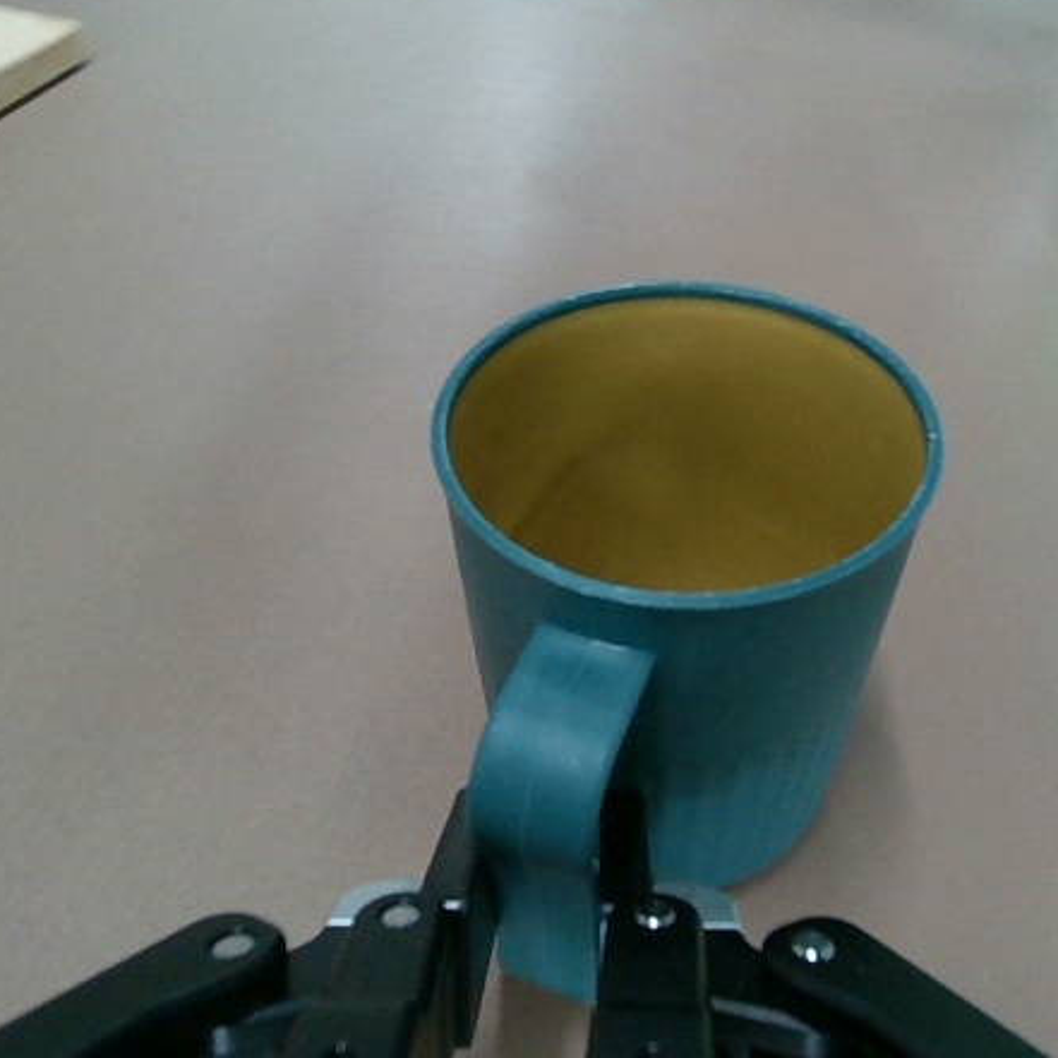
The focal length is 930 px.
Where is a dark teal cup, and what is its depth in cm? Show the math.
Position in the image: (687, 469)
Opposite edges: (670, 284), (732, 881)
Size in pixels = √((732 - 670)² + (881 - 284)²) = 600 px
Actual size ≈ 11.3 cm
Depth = focal length × actual size / size in pixels = 930 × 11.3 / 600 = 17.5 cm
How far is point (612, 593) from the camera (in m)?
0.121
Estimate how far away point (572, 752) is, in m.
0.117
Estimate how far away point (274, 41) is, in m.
0.534
